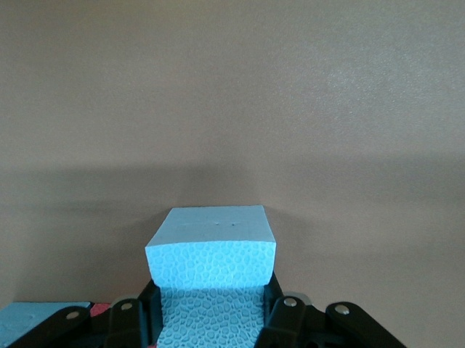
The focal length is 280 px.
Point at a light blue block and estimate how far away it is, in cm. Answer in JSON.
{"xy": [208, 246], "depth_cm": 12.5}
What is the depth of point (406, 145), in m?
0.175
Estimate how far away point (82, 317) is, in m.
0.107
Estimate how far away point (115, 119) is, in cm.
17.8
